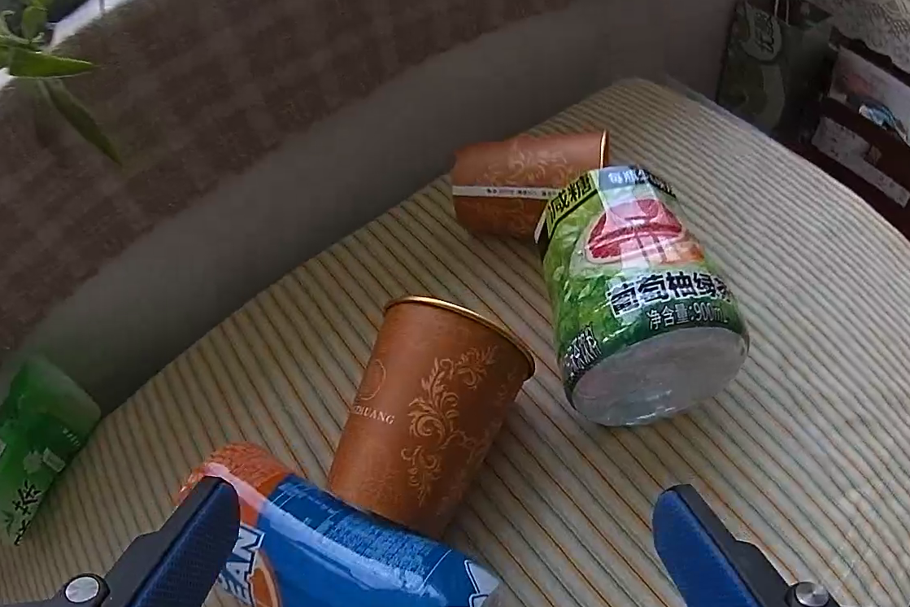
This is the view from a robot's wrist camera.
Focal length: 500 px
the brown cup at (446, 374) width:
58 millimeters
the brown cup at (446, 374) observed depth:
190 millimeters
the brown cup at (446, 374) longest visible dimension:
85 millimeters
